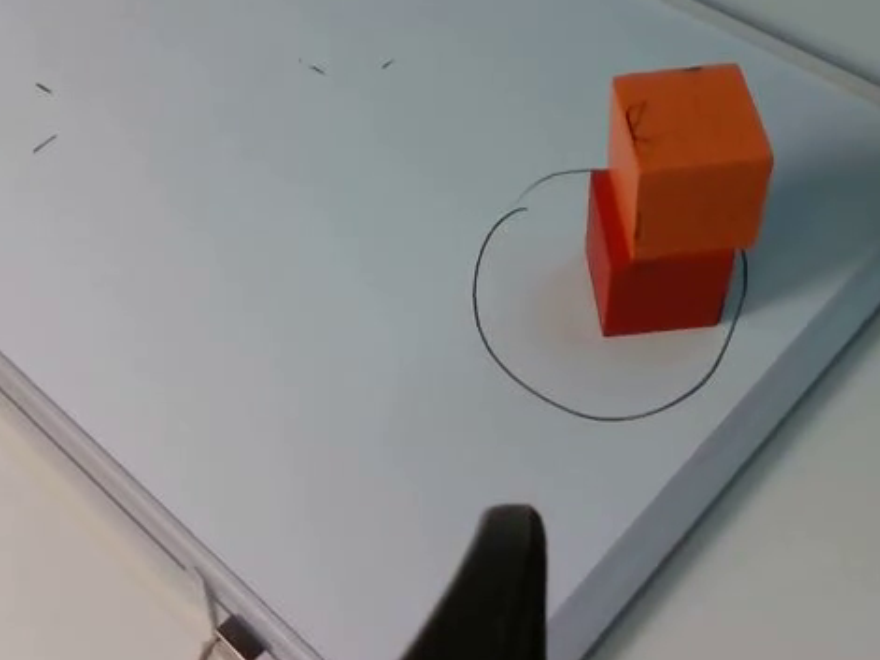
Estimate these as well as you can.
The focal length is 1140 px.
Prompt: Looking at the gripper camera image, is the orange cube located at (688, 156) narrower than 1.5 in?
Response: No

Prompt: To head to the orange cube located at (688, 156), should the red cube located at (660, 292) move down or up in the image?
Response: Up

